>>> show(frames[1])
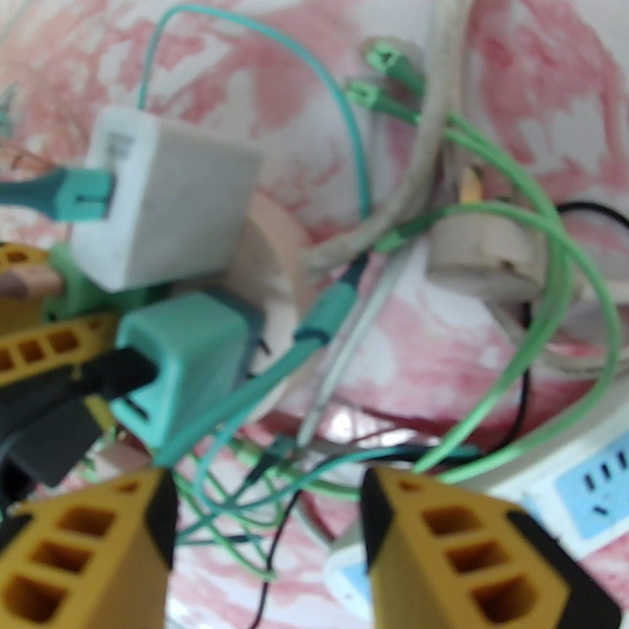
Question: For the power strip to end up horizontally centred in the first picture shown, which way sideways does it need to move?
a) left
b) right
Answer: a

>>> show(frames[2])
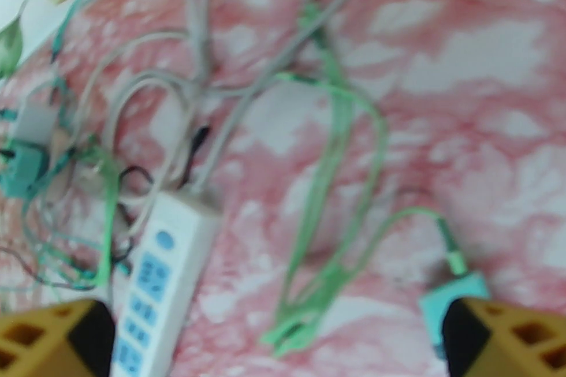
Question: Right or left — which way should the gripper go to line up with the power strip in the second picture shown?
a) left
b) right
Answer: a

